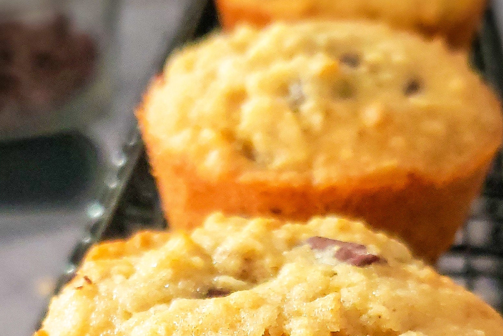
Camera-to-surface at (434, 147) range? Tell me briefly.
Its depth is about 20.9 centimeters.
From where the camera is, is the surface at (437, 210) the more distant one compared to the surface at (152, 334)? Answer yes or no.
Yes.
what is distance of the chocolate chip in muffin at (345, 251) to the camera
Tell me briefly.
Its depth is about 18.7 centimeters.
